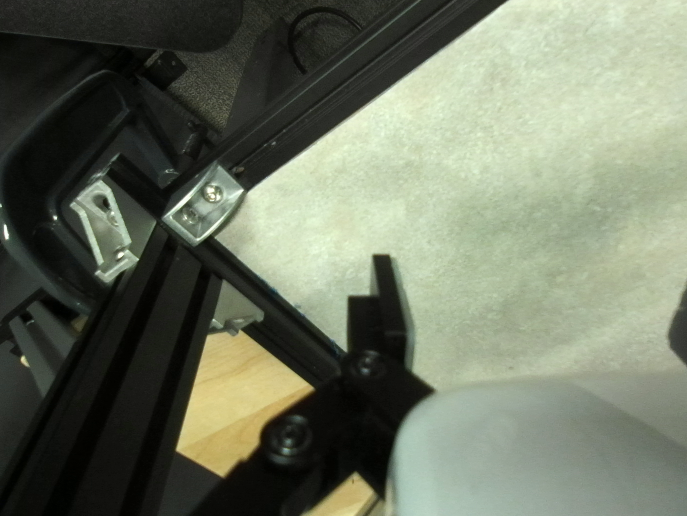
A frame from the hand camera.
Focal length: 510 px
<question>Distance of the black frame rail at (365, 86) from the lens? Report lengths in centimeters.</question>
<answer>20 centimeters</answer>
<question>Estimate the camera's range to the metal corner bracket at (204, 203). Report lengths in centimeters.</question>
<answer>22 centimeters</answer>
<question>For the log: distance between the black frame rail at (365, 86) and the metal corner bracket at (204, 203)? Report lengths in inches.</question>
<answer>3 inches</answer>
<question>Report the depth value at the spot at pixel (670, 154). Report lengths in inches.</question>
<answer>9 inches</answer>
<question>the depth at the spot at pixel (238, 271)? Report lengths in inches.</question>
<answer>10 inches</answer>
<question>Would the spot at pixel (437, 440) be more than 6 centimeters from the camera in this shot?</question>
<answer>yes</answer>
